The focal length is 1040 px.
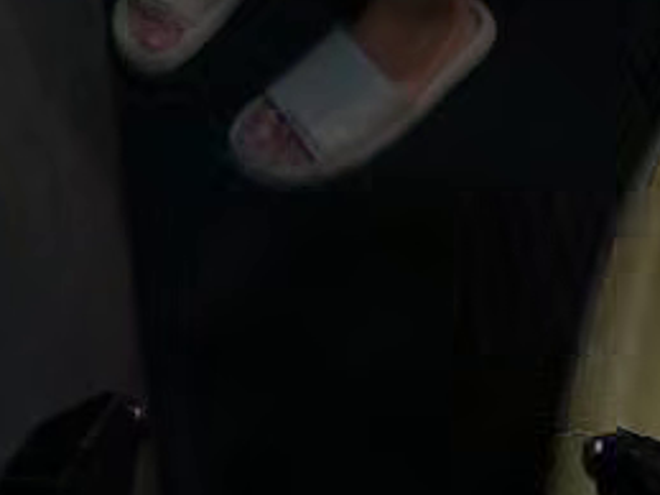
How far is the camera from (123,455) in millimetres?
109

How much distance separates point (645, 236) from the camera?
17.2 cm

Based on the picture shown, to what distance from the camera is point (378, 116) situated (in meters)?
0.866

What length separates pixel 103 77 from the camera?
87.4 centimetres

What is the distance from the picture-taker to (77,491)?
0.295 feet

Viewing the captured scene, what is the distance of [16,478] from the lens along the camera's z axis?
9.1 centimetres

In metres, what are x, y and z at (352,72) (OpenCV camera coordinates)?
(0.018, -0.145, 0.870)

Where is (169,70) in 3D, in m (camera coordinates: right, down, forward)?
(-0.144, -0.157, 0.925)

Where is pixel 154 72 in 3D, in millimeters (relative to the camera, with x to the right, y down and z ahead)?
(-159, -156, 932)

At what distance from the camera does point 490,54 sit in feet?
2.965

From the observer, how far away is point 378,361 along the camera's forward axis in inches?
32.82

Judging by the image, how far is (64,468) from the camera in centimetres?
9.1

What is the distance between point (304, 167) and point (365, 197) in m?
0.058
